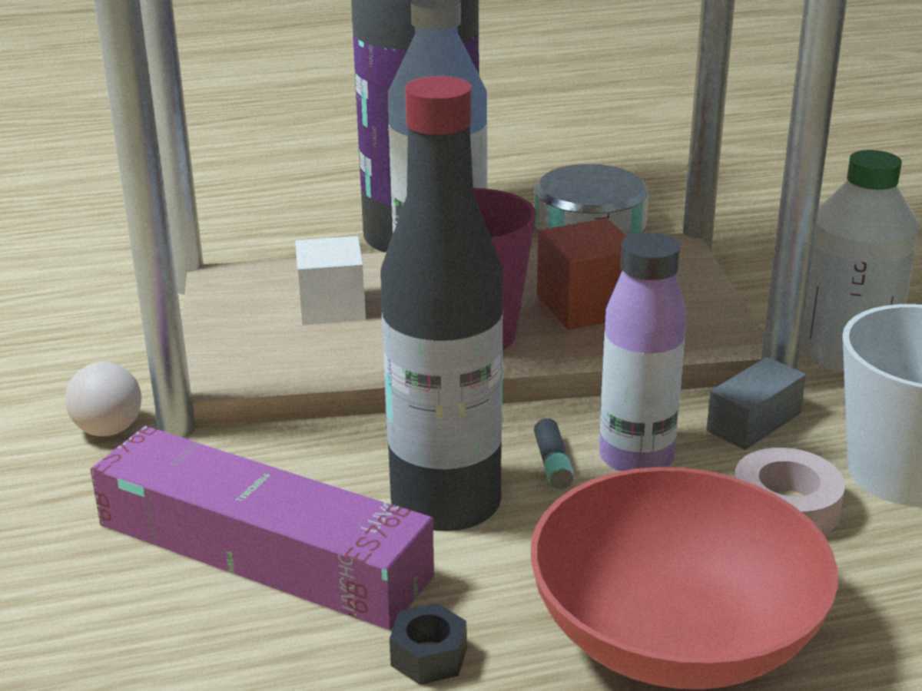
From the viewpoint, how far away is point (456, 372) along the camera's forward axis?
2.145 ft

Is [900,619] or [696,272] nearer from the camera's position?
[900,619]

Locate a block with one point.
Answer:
[578, 270]

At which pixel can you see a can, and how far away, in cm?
[591,197], 98.1 cm

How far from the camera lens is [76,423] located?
2.513 ft

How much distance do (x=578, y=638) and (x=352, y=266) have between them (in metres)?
0.34

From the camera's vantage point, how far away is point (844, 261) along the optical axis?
2.627 feet

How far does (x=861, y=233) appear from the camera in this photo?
790 mm

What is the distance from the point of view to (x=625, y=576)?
0.66 meters

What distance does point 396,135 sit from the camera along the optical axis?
83.9cm

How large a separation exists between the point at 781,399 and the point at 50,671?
42.0 cm

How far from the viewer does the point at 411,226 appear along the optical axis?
0.63 metres

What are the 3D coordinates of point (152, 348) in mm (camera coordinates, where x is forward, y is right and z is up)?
(749, -171, -2)

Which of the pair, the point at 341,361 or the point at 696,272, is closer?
the point at 341,361

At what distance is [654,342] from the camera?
2.302ft

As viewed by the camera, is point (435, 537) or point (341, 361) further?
point (341, 361)

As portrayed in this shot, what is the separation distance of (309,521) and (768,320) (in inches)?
12.34

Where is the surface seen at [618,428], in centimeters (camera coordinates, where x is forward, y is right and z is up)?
(73.4, 8.6, -4.5)

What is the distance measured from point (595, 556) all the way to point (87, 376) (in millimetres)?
307
